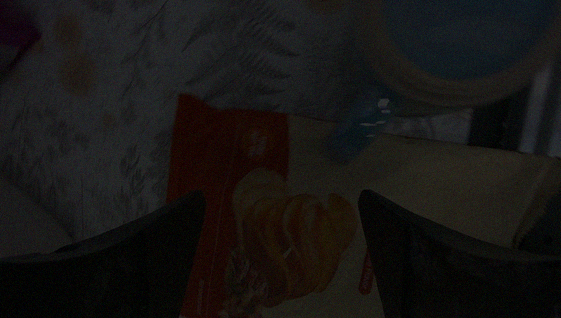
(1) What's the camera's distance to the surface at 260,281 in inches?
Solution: 8.8
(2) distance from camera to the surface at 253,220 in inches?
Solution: 8.7
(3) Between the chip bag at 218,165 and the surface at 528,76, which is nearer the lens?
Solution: surface at 528,76
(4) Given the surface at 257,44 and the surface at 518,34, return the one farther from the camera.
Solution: surface at 257,44
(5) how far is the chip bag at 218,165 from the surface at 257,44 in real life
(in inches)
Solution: 4.2
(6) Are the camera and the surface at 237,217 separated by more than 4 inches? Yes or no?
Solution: Yes
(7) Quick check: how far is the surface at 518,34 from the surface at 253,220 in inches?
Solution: 7.3
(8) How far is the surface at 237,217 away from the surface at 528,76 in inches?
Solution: 7.5
